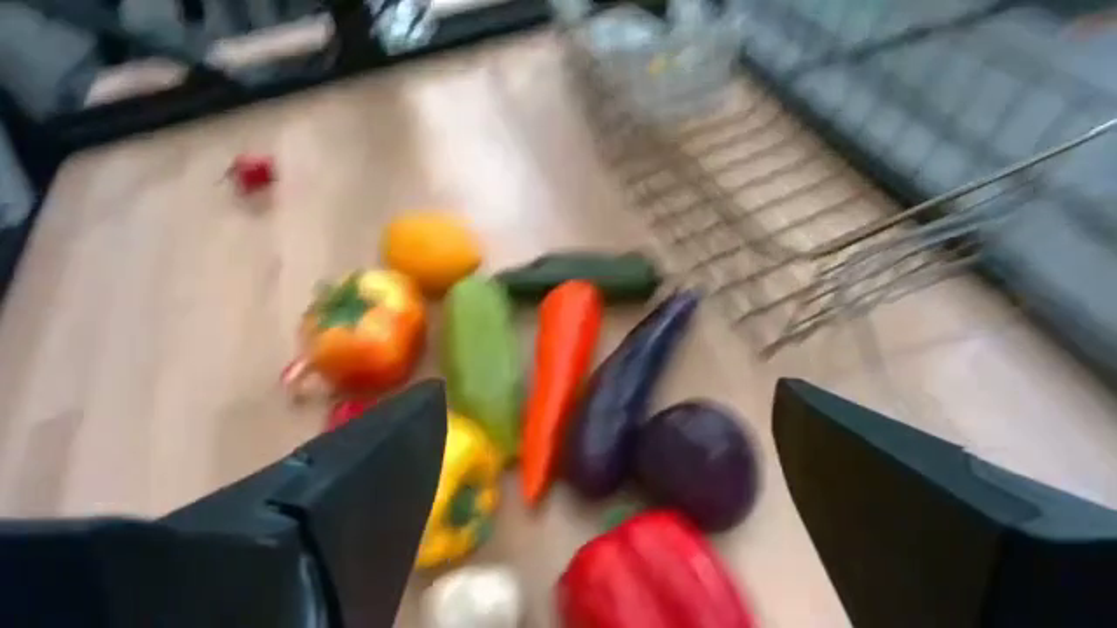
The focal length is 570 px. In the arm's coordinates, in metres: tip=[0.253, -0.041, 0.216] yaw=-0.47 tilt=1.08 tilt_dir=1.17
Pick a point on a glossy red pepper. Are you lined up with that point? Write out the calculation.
Glossy red pepper: pixel (646, 578)
Spot straight below the gripper: (638, 615)
Gap right in the picture ≈ 0.005 m
Gap up in the picture ≈ 0.014 m
Picture right, in the arm's axes = (cos(yaw), sin(yaw)) = (cos(-0.47), sin(-0.47)) = (0.892, -0.453)
Picture up, in the arm's axes = (-sin(yaw), cos(yaw)) = (0.453, 0.892)
Move = gap right × picture right + gap up × picture up = 0.005 × (0.892, -0.453) + 0.014 × (0.453, 0.892) = (0.011, 0.010) m
Target = tip + move = (0.253, -0.041) + (0.011, 0.010) = (0.264, -0.031) m
Distance to move = √(0.011² + 0.010²) = 0.015 m
Lined up (within 0.02 m)? 0.015 < 0.02, so yes
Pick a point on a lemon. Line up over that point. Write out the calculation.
Lemon: pixel (428, 243)
Spot straight below the gripper: (638, 615)
Gap right in the picture ≈ -0.134 m
Gap up in the picture ≈ 0.264 m
Picture right, in the arm's axes = (cos(yaw), sin(yaw)) = (cos(-0.47), sin(-0.47)) = (0.892, -0.453)
Picture up, in the arm's axes = (-sin(yaw), cos(yaw)) = (0.453, 0.892)
Move = gap right × picture right + gap up × picture up = -0.134 × (0.892, -0.453) + 0.264 × (0.453, 0.892) = (0.000, 0.296) m
Target = tip + move = (0.253, -0.041) + (0.000, 0.296) = (0.253, 0.255) m
Distance to move = √(0.000² + 0.296²) = 0.296 m
Lined up before the move (within 0.02 m)? 0.296 ≥ 0.02, so no
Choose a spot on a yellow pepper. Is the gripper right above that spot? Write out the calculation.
Yellow pepper: pixel (459, 522)
Spot straight below the gripper: (638, 615)
Gap right in the picture ≈ -0.087 m
Gap up in the picture ≈ 0.052 m
Picture right, in the arm's axes = (cos(yaw), sin(yaw)) = (cos(-0.47), sin(-0.47)) = (0.892, -0.453)
Picture up, in the arm's axes = (-sin(yaw), cos(yaw)) = (0.453, 0.892)
Move = gap right × picture right + gap up × picture up = -0.087 × (0.892, -0.453) + 0.052 × (0.453, 0.892) = (-0.054, 0.086) m
Target = tip + move = (0.253, -0.041) + (-0.054, 0.086) = (0.199, 0.045) m
Distance to move = √((-0.054)² + 0.086²) = 0.102 m
Lined up (within 0.02 m)? 0.102 ≥ 0.02, so no
